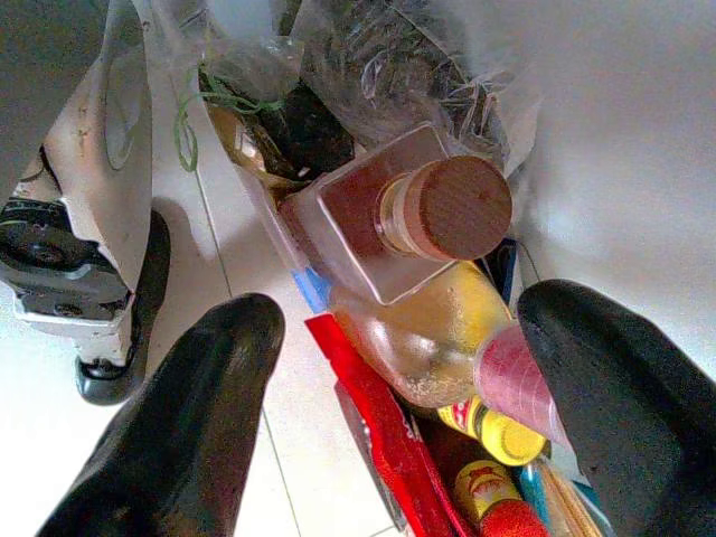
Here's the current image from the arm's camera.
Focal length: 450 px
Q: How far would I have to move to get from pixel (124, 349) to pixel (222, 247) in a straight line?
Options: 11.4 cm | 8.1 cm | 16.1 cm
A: 16.1 cm
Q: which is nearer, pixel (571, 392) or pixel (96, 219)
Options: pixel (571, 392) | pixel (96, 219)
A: pixel (571, 392)
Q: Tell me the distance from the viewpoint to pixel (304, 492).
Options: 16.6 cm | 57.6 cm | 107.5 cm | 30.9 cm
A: 57.6 cm
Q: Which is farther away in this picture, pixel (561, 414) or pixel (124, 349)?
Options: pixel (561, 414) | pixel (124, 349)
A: pixel (124, 349)
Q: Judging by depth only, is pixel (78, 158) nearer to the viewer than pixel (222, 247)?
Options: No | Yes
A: Yes
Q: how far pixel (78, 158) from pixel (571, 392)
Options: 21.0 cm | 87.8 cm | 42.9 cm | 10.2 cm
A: 21.0 cm
